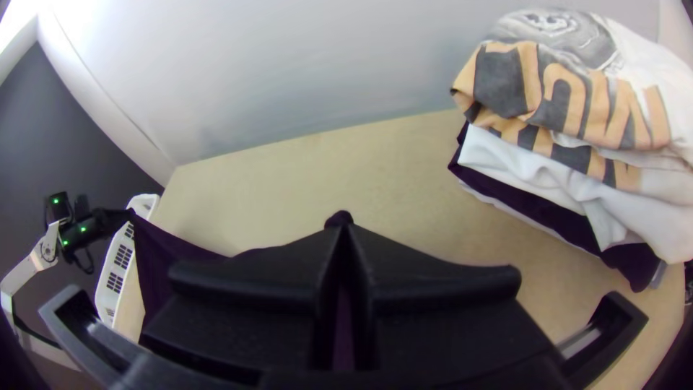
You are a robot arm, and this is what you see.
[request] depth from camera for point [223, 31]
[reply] 17.5in
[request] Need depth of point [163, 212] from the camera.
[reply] 23.1in
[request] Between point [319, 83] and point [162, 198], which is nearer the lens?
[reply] point [319, 83]
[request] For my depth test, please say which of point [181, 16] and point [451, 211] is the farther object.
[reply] point [181, 16]
